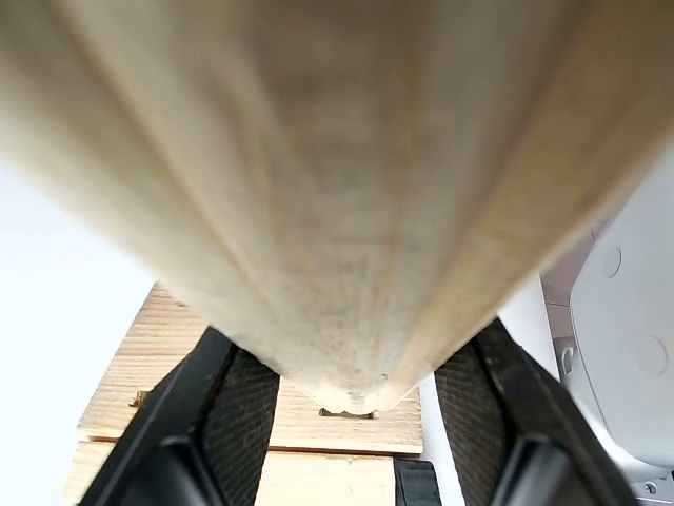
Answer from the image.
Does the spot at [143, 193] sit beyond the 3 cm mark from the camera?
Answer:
Yes.
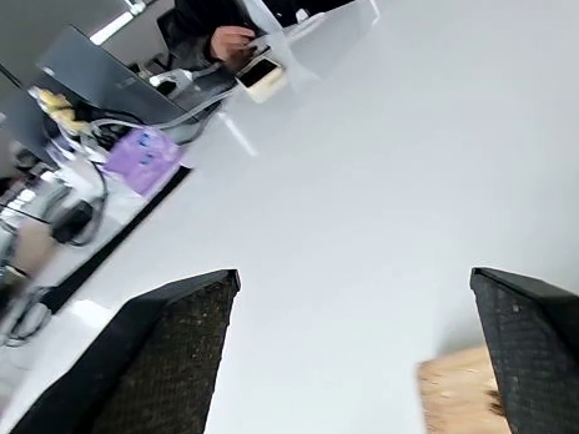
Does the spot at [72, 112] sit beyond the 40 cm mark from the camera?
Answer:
Yes.
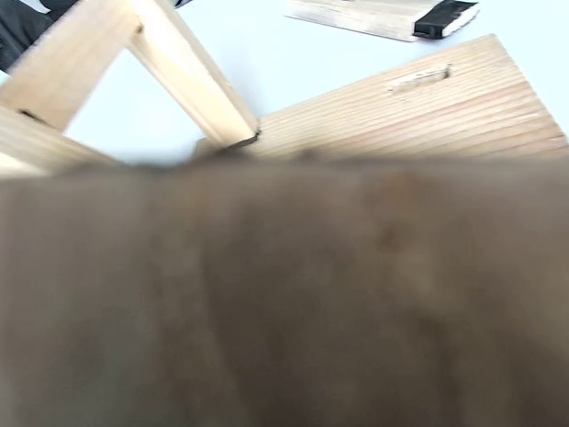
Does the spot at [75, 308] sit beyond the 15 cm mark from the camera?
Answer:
No.
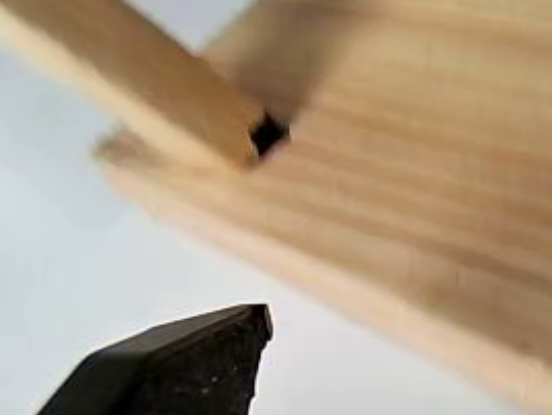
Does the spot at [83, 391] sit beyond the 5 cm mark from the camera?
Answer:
Yes.
